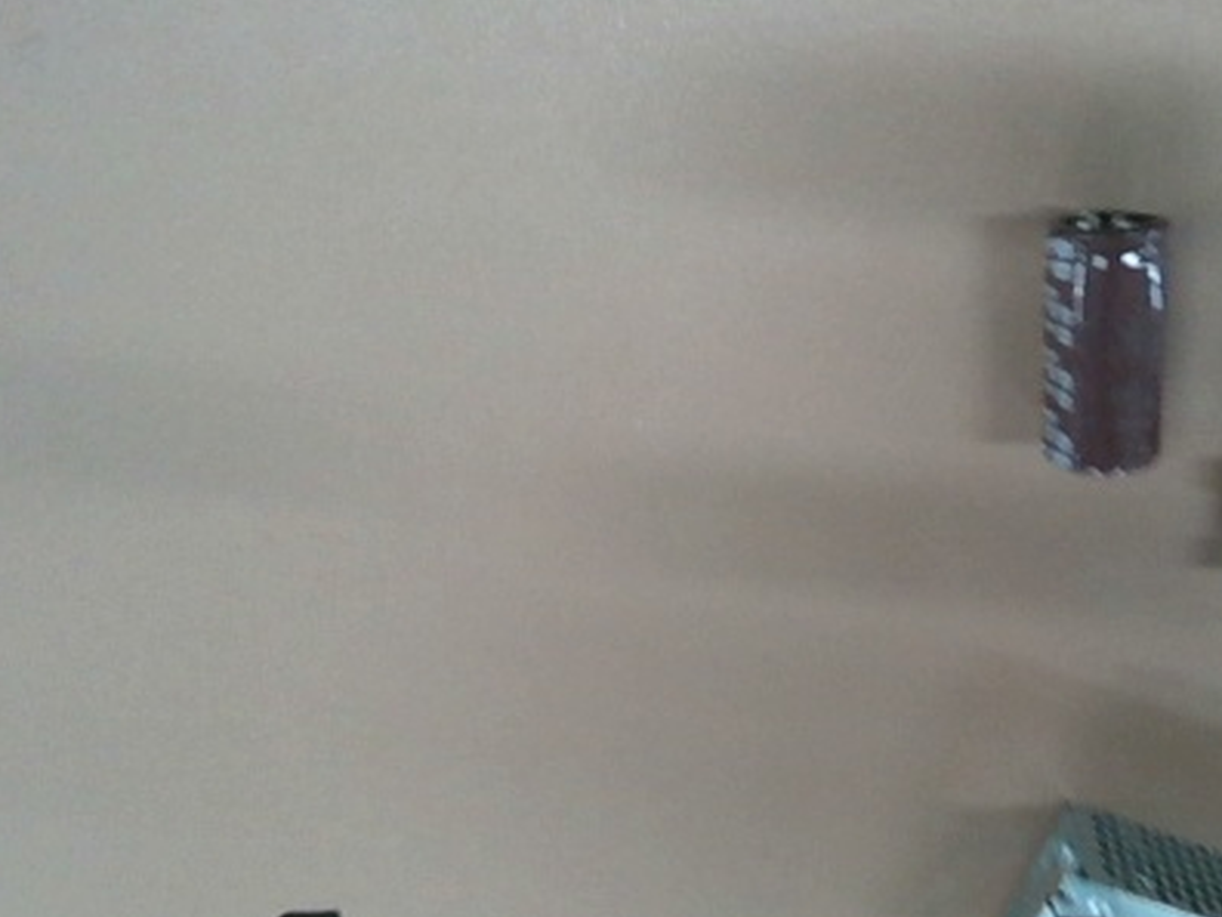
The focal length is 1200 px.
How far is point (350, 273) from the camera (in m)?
0.33
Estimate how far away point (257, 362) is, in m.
0.34
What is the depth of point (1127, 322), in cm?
29.1
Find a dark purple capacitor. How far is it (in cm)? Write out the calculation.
Position in the image: (1109, 254)
Edges: (1102, 473), (1107, 211)
Size in the image = √((1107 - 1102)² + (473 - 211)²) = 262 px
Real size ≈ 6.5 cm
Distance = focal length × real size / size in the image = 1200 × 6.5 / 262 = 29.8 cm
